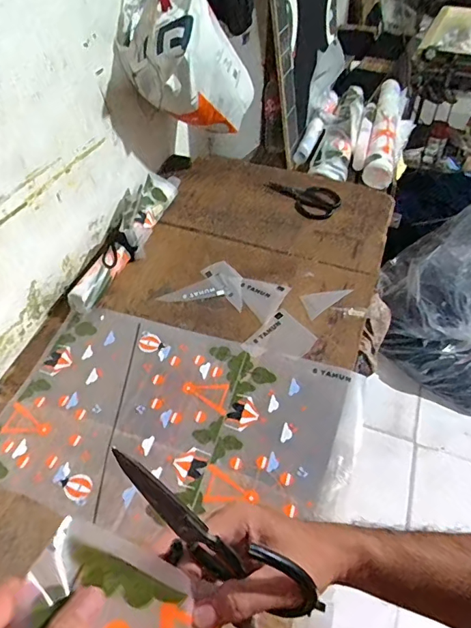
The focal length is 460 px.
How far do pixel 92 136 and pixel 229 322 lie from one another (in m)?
0.470

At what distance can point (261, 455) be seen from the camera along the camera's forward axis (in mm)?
751

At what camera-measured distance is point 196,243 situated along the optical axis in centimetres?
104.1

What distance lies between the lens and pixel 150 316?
92.9 cm

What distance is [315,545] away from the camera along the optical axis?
0.338 meters

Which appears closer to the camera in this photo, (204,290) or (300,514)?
(300,514)

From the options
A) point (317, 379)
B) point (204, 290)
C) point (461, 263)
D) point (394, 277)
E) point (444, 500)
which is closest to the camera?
point (317, 379)

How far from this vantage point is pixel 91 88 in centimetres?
87.2

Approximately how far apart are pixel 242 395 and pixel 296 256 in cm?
35.7

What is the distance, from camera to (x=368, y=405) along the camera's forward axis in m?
1.686

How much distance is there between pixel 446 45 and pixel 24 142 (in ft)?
7.471

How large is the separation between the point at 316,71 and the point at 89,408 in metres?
1.297

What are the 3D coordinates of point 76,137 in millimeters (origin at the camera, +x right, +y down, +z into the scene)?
(-307, -340, 864)

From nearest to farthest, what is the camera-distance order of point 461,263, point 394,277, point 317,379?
point 317,379 < point 461,263 < point 394,277

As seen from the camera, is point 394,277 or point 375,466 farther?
point 394,277

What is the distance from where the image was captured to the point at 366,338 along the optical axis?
0.970 m

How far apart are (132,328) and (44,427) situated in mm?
241

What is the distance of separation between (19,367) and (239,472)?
462 millimetres

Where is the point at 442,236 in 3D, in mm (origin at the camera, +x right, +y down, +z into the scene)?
(827, -311, 1843)

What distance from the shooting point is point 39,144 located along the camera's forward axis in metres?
0.774

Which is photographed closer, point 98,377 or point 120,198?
point 98,377

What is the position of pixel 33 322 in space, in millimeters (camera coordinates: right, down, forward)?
(-398, 17, 894)

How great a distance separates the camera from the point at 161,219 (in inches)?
43.08
